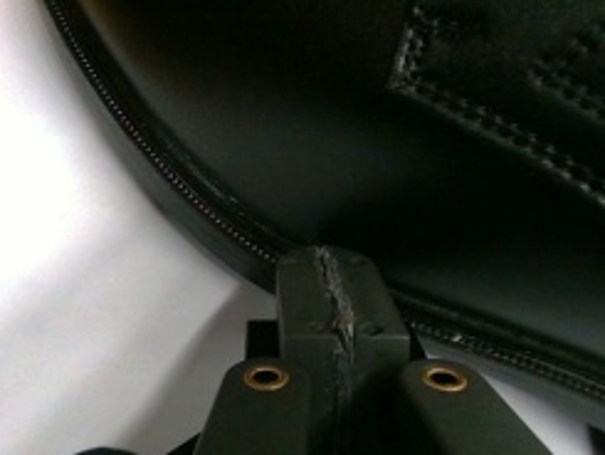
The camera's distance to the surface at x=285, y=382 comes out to 3 in.
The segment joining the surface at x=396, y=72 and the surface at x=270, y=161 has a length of 1 in.
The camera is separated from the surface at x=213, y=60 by 4 in.
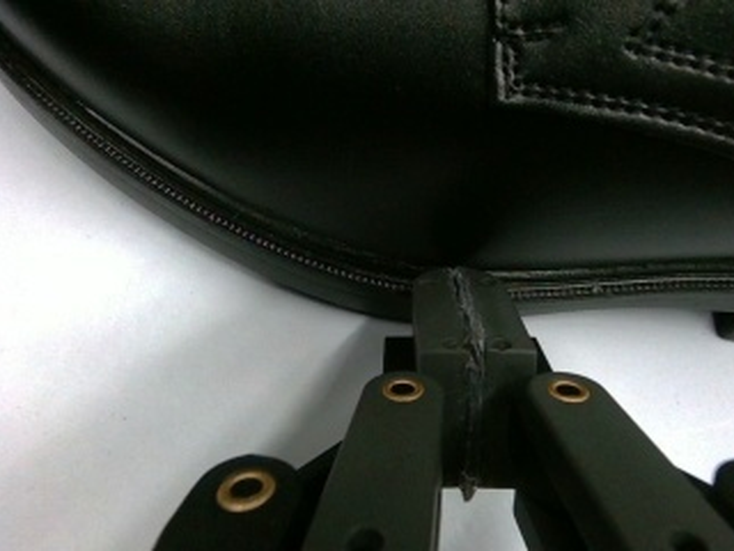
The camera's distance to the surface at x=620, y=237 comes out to 4 in.
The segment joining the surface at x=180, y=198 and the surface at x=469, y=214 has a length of 2 in.
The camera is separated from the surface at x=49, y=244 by 5 in.
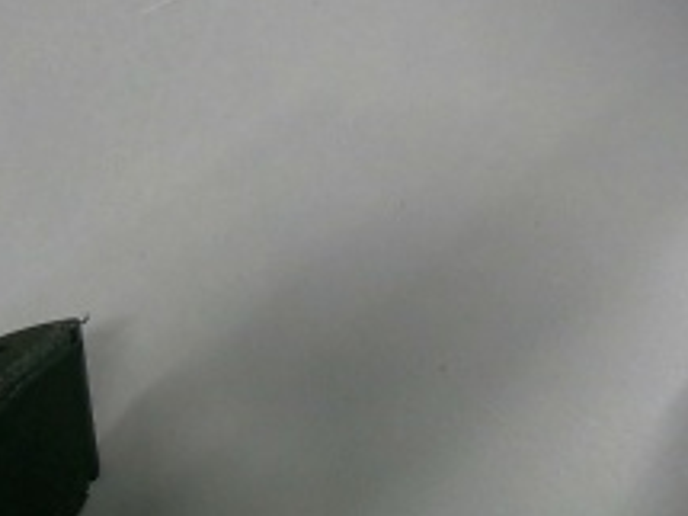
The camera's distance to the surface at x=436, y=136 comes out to 5 in.
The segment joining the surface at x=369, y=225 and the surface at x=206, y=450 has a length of 2 in.
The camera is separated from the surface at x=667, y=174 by 5 in.
